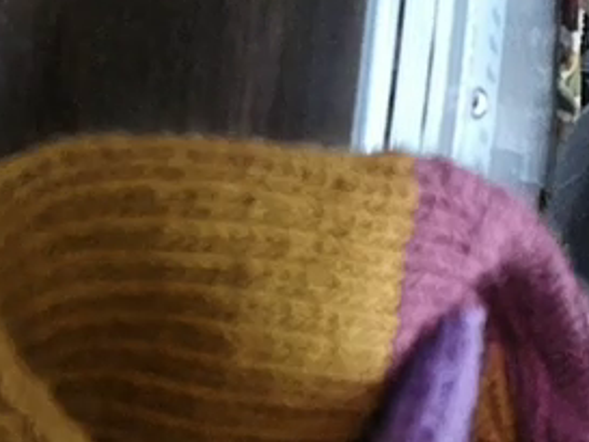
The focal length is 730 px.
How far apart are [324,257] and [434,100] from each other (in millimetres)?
168

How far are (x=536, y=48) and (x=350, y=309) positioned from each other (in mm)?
357

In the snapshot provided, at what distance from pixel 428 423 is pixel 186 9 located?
0.066m

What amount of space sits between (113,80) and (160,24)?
0.038ft

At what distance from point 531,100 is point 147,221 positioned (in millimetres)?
363

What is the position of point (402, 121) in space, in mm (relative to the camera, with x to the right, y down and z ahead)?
(27, -25, 179)

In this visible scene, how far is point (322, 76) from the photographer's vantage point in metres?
0.135

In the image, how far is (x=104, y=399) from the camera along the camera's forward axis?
4.1cm

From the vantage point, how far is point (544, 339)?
0.052 m

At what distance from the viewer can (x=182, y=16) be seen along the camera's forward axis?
92mm

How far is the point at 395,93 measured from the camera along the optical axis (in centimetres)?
17.4

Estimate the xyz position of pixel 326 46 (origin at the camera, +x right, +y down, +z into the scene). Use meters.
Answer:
(0.007, -0.033, 0.135)

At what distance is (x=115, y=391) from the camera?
1.62 inches

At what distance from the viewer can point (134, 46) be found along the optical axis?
0.084 meters

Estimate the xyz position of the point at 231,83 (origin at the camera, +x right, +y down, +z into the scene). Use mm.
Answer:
(-9, -20, 106)

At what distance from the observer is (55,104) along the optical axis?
74 millimetres

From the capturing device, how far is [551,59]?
0.438m
